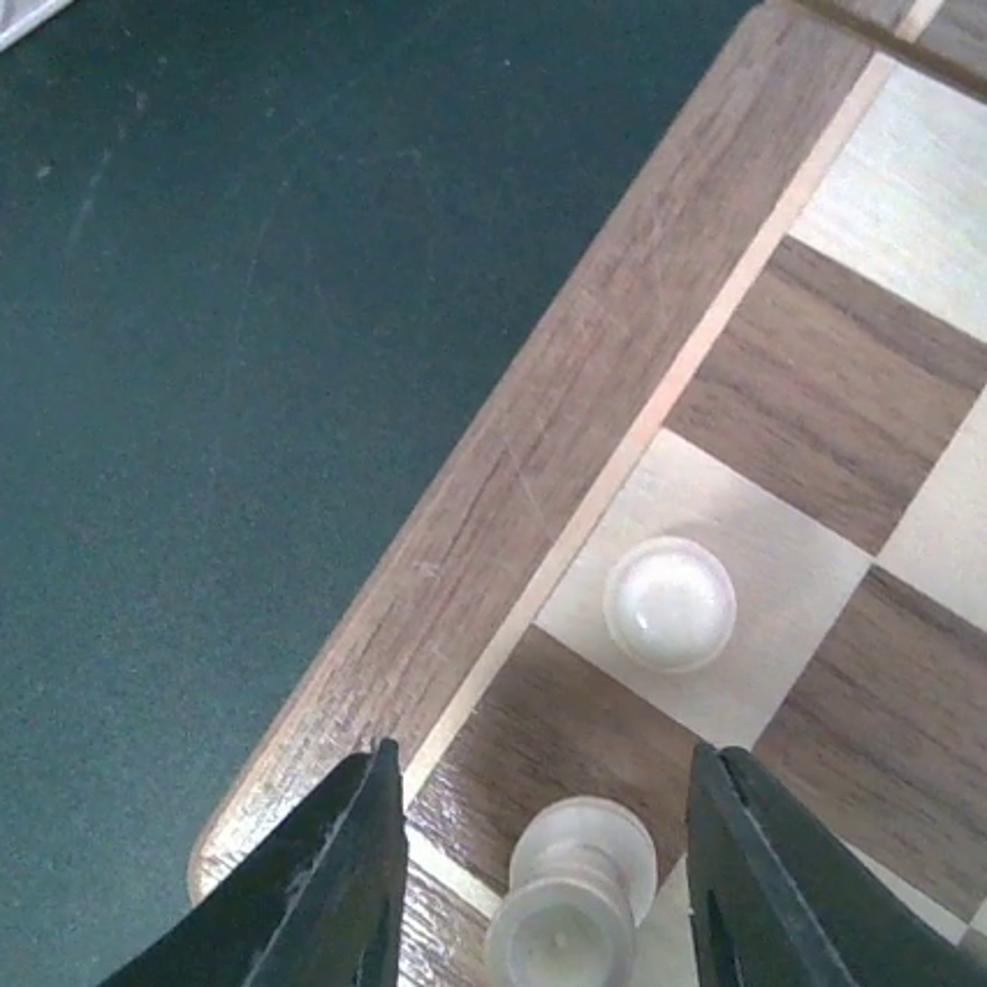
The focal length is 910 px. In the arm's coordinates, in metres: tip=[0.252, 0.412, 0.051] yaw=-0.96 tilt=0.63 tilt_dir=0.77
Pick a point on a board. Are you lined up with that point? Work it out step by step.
Board: at (911, 332)
Going straight down, the gripper lands at: (560, 777)
Error right in the image ≈ 0.044 m
Error up in the image ≈ 0.054 m
Image right, in the arm's axes = (cos(yaw), sin(yaw)) = (cos(-0.96), sin(-0.96)) = (0.574, -0.819)
Image up, in the arm's axes = (-sin(yaw), cos(yaw)) = (0.819, 0.574)
Move = error right · image right + error up · image up = 0.044 · (0.574, -0.819) + 0.054 · (0.819, 0.574) = (0.069, -0.005) m
New position = tip + move = (0.252, 0.412) + (0.069, -0.005) = (0.321, 0.407) m
Length of the move = √(0.069² + (-0.005)²) = 0.069 m
Lined up (within 0.02 m)? 0.069 ≥ 0.02, so no
